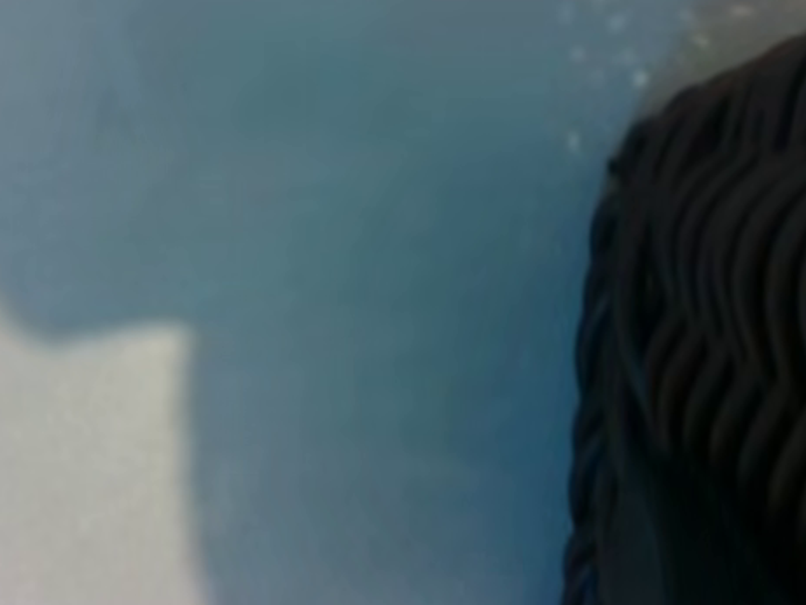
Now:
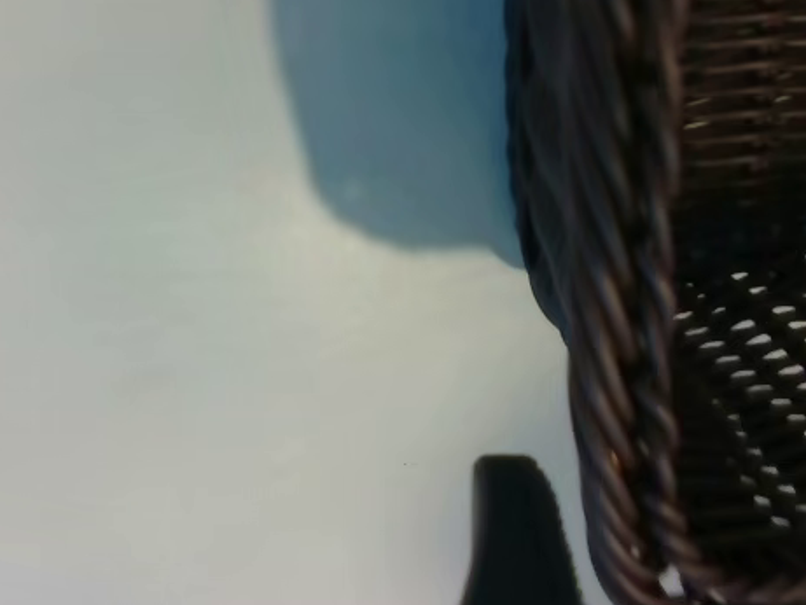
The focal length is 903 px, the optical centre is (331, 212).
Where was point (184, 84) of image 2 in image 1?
[57, 457]
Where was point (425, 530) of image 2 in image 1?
out of view
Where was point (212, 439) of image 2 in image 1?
out of view
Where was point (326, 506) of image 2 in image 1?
out of view
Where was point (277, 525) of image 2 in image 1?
out of view
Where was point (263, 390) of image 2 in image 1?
out of view
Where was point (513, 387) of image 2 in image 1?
out of view
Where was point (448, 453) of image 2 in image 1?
out of view
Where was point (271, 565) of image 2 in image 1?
out of view
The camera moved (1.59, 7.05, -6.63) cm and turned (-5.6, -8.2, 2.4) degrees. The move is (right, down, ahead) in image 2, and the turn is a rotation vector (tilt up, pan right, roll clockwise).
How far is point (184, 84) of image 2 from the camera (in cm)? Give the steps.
Same point in image 1: (57, 457)
Lens distortion: small
Without the rotation = (57, 457) rotated by (5.6, 8.2, -2.4) degrees = (205, 366)
Shift in y = 366 - 84 = 282 px
Pixels from centre = 366 - 212 = 154 px
Depth = (focal length * move down - pixels from centre * move ahead) / shift = (903 * 7.05 - 154 * (-6.63)) / 282 = (6366.15 - (-1021.02)) / 282 = 7387.17 / 282 = 26.2 cm
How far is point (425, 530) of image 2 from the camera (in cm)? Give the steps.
Same point in image 1: out of view, so can't triangulate
Depth: about 37.7 cm
